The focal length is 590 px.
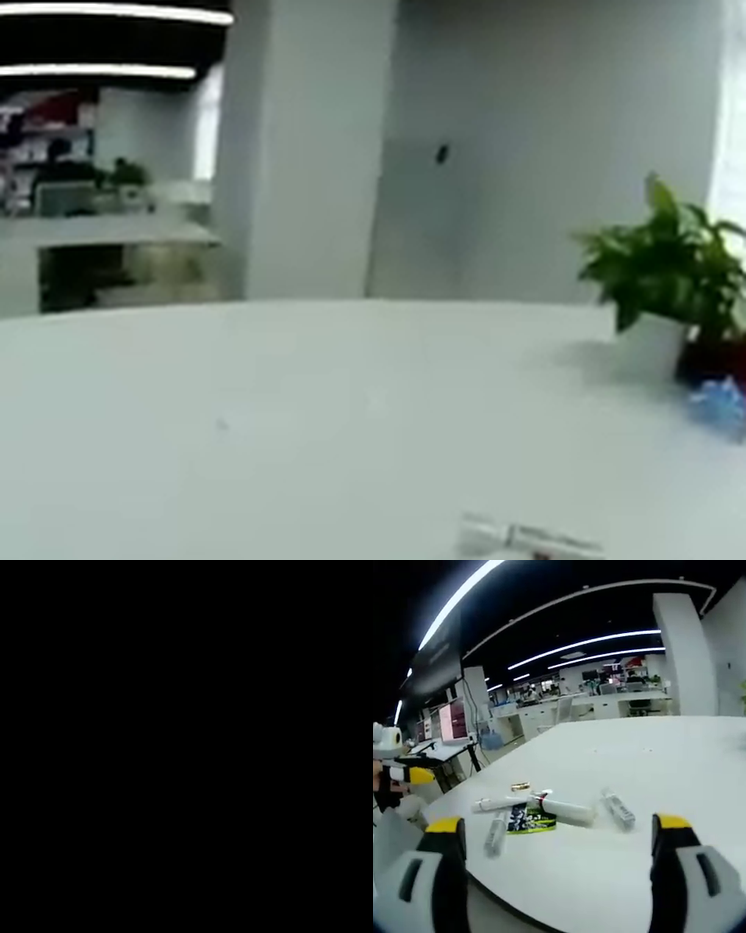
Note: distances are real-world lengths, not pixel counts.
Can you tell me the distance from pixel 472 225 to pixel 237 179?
130.3cm

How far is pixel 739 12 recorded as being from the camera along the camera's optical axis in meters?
2.013

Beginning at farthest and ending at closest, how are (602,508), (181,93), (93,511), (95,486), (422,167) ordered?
(181,93) > (422,167) > (602,508) > (95,486) > (93,511)

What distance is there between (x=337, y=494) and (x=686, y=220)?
0.923 meters

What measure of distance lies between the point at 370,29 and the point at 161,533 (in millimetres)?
2919

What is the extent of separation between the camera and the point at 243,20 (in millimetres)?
2882

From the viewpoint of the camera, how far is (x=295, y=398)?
2.389 feet

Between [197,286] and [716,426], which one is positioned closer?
[716,426]

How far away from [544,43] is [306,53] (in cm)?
123.0

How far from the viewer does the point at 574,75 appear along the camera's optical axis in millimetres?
2732

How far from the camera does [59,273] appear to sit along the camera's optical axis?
9.844ft

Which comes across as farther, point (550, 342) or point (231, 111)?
point (231, 111)

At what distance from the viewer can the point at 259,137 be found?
2.752 meters

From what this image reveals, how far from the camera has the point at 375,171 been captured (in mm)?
3140

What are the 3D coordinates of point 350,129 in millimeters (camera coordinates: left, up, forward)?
(100, 790, 2986)

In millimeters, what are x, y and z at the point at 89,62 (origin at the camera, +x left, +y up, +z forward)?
(2815, 2444, 5369)

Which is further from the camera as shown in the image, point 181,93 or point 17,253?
point 181,93

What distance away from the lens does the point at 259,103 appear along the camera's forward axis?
107.53 inches

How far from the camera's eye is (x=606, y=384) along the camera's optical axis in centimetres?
97.9

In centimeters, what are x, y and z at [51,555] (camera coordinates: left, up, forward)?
(24.1, -19.6, 35.3)

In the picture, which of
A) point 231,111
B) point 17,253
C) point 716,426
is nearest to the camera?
point 716,426

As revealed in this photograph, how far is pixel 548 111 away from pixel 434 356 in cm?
228.5

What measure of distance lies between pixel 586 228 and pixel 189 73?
4.850m
